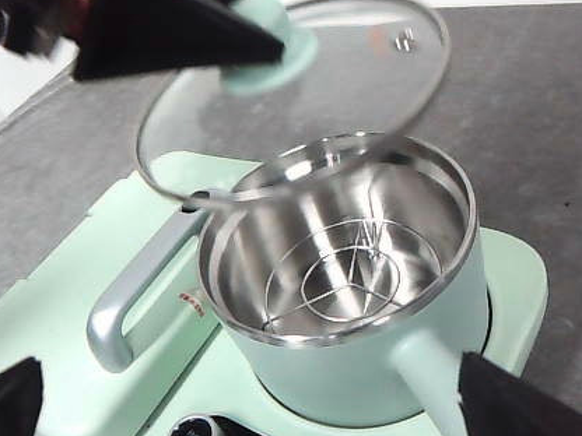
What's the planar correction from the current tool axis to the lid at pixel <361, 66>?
Go 2.2 inches to the right and 1.2 inches up.
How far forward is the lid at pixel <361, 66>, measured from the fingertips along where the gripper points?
About 8.9 inches.
